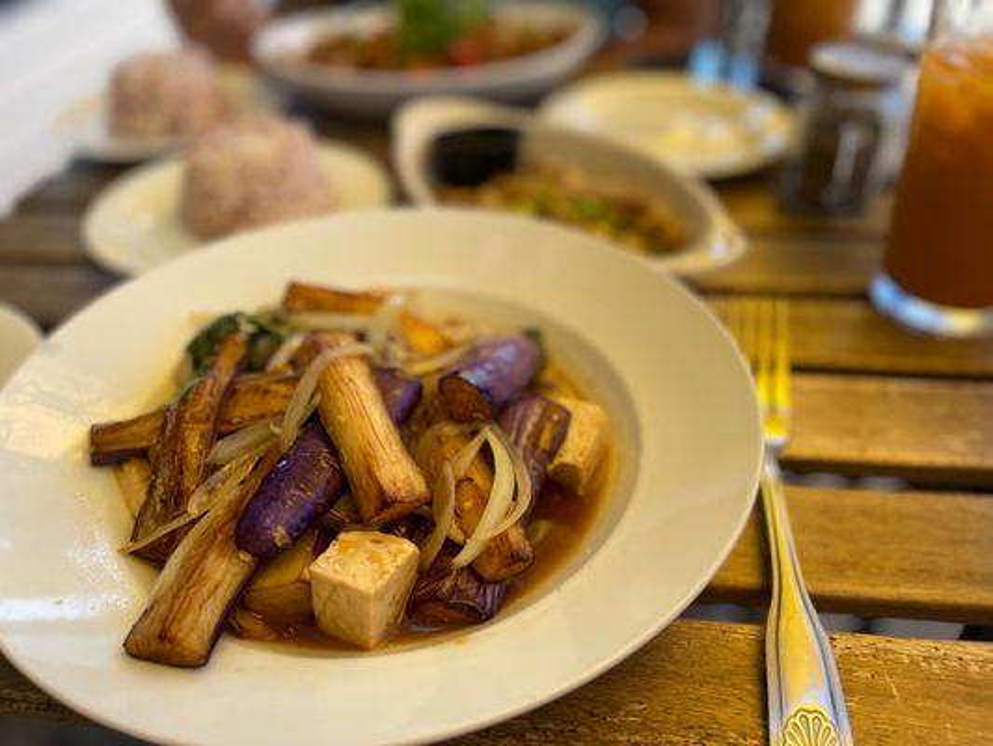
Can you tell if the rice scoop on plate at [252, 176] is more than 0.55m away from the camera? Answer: yep
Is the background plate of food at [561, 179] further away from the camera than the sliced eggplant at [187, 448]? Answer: yep
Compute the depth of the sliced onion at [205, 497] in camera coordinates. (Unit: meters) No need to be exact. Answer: 0.49
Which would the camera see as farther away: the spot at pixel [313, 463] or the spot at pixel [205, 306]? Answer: spot at pixel [205, 306]
